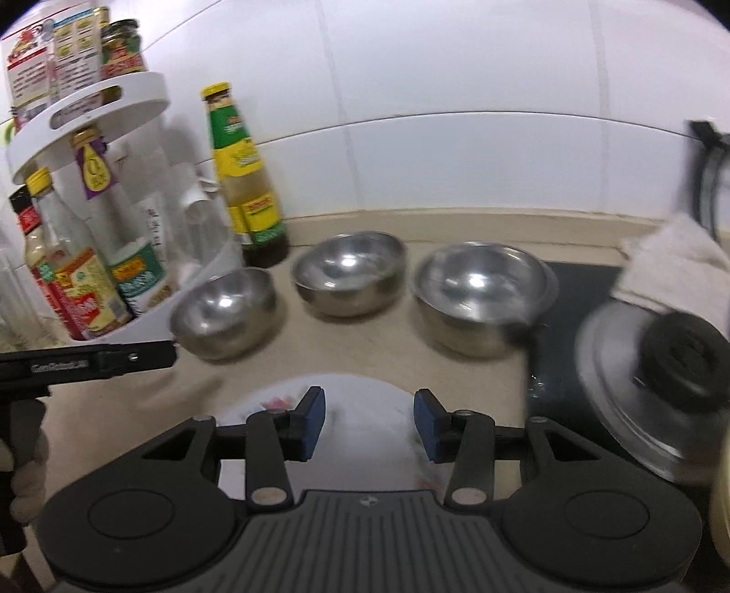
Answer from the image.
[request] what depth is the point at (640, 168) at
(Unit: cm) A rough figure will do. Number only.
[reply] 28
[request] I'm trying to tell which is farther from the camera, the point at (612, 212) or the point at (482, 267).
[reply] point at (612, 212)
[request] Along the viewing direction, how far away is the point at (113, 285) (cm)? A rough figure will do. Number only.
[reply] 29
[request] Relative to the camera, is the point at (575, 98) farther off than the point at (529, 403)? Reply YES or NO.
[reply] YES
[request] Need depth of the point at (414, 531) from the camera. (Unit: cm) A rough figure will do. Number only.
[reply] 5
[request] how far is the point at (482, 267) from the point at (529, 403) in real life
(Unit: cm) A rough figure will do. Number only.
[reply] 12
[request] Checking: how far is the point at (113, 285) from the point at (612, 212) (cm)? A rough figure will do. Number only.
[reply] 58
[request] What is the direct line distance between the point at (575, 98) and the point at (414, 531) (cm)? A rough figure will do. Number only.
[reply] 41
